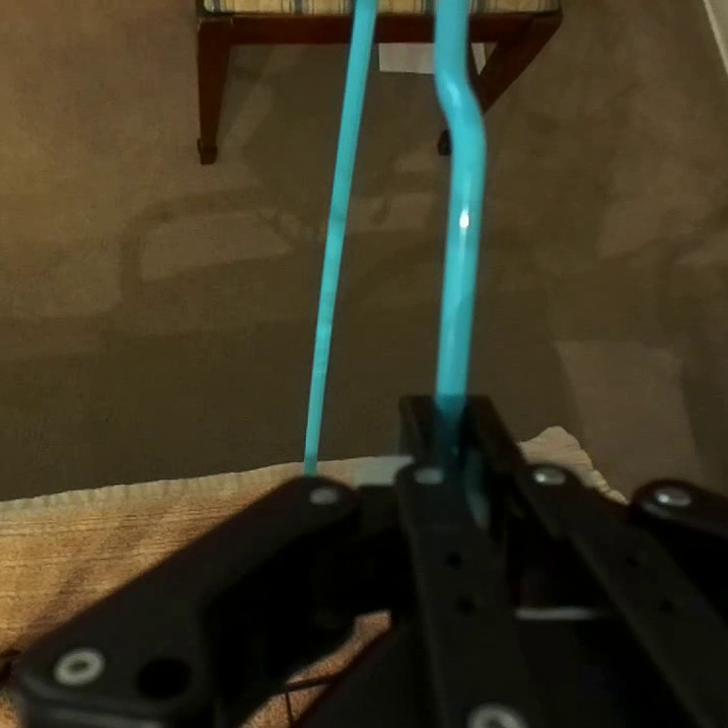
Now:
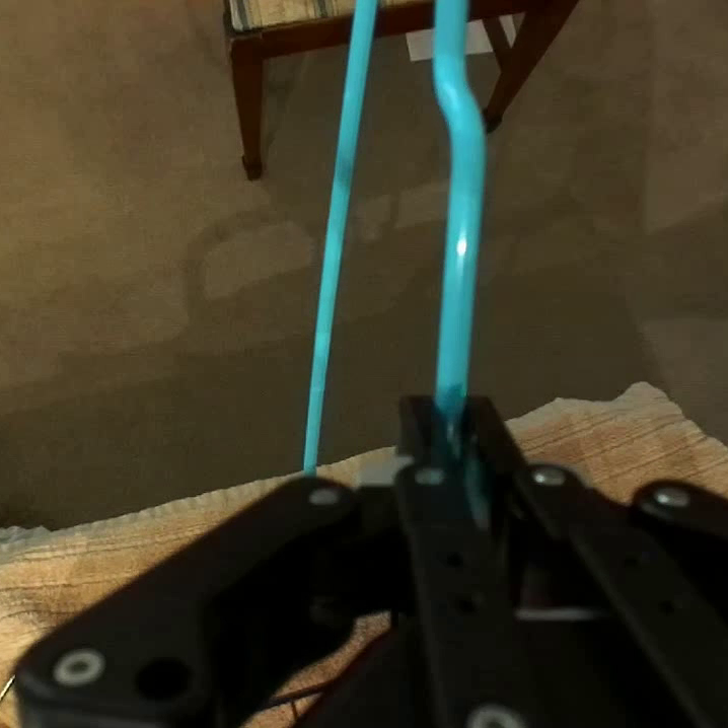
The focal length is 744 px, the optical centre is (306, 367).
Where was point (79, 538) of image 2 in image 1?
out of view
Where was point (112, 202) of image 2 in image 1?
[55, 164]
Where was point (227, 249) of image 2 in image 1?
[170, 231]
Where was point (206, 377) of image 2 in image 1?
[130, 358]
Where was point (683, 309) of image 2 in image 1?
[606, 354]
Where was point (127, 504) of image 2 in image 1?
[30, 478]
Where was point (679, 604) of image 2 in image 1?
on the gripper
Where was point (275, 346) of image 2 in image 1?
[205, 336]
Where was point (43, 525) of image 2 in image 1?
out of view
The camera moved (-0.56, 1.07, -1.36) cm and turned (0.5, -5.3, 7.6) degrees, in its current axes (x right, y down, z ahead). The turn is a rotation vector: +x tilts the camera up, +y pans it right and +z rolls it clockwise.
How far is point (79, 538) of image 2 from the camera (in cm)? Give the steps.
Same point in image 1: out of view, so can't triangulate
Estimated depth ~ 52.1 cm
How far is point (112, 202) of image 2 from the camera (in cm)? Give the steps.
Same point in image 1: (55, 164)
Lens distortion: small
Corrected for the turn = (55, 164) rotated by (-0.5, 5.3, -7.6) degrees = (107, 206)
Shift in x = 107 - 112 = -5 px, too small to triangulate
Estimated depth ~ 136.5 cm
